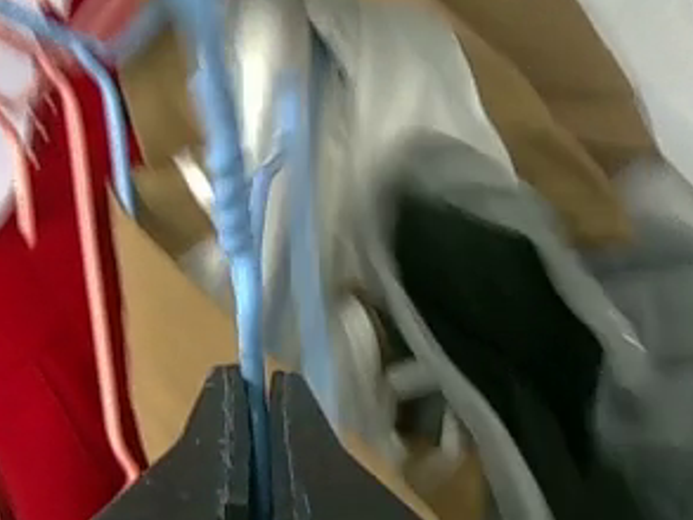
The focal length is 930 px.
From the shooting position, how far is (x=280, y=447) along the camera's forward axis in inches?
4.13

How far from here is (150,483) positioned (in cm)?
9.4

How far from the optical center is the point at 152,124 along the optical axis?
1.054ft

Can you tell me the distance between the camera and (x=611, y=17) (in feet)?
2.558

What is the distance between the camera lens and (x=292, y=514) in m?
0.086

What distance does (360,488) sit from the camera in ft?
0.307

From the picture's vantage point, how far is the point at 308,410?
120 millimetres

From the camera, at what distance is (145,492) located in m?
0.091

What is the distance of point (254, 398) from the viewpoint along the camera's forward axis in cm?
12.5
